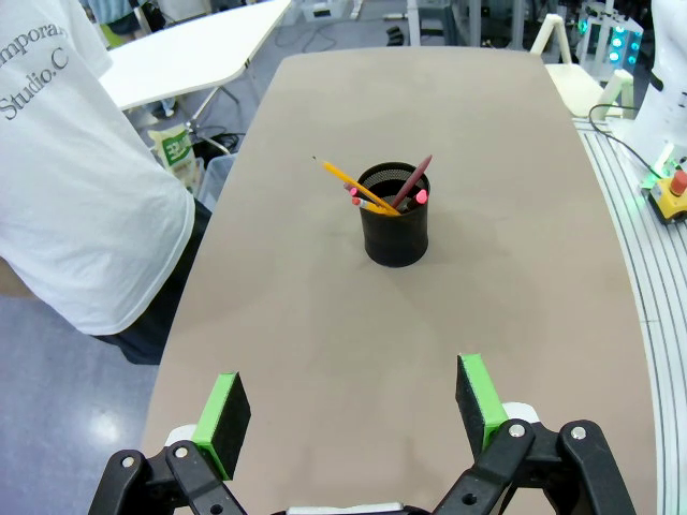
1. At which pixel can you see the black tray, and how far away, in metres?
black tray not found
2. Find the distance between the spot at pixel column 272, row 264 and the spot at pixel column 439, row 425. Answer in metres.
0.293
3. I want to know how far the spot at pixel column 250, row 188 is from the camera. Answer in metres.
0.600
4. Point to a reddish-brown pencil, then give the depth in metres.
column 413, row 178, 0.405 metres
